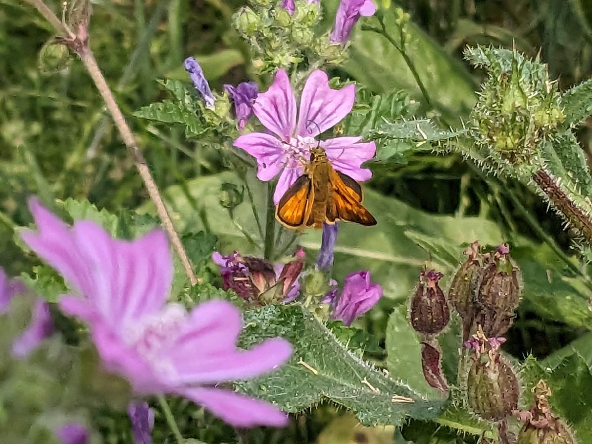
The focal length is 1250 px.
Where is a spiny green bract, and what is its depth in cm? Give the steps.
Location: (513, 105)
Edges: (503, 50), (523, 163)
Span in pixels = sqrt((523 - 503)^2 + (163 - 50)^2) = 115 px
Real span: about 2.1 cm
Depth = focal length * real span / span in pixels = 1250 * 2.1 / 115 = 22.8 cm
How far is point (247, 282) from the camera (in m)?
0.243
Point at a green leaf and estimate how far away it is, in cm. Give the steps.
Location: (326, 371)
Edges: (243, 332), (431, 417)
Span in pixels = sqrt((431 - 243)^2 + (417 - 332)^2) = 206 px
Real span: about 3.7 cm
Depth = focal length * real span / span in pixels = 1250 * 3.7 / 206 = 22.5 cm
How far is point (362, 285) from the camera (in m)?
0.259
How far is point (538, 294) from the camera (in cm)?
27.6
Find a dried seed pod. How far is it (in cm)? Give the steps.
Location: (497, 293)
Edges: (491, 337), (504, 244)
Span in pixels = sqrt((504 - 491)^2 + (337 - 244)^2) = 94 px
Real span: about 1.7 cm
Depth = focal length * real span / span in pixels = 1250 * 1.7 / 94 = 22.6 cm
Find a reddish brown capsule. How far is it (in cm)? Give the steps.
Location: (429, 305)
Edges: (429, 334), (430, 270)
Span in pixels = sqrt((430 - 429)^2 + (334 - 270)^2) = 64 px
Real span: about 1.2 cm
Depth = focal length * real span / span in pixels = 1250 * 1.2 / 64 = 23.4 cm
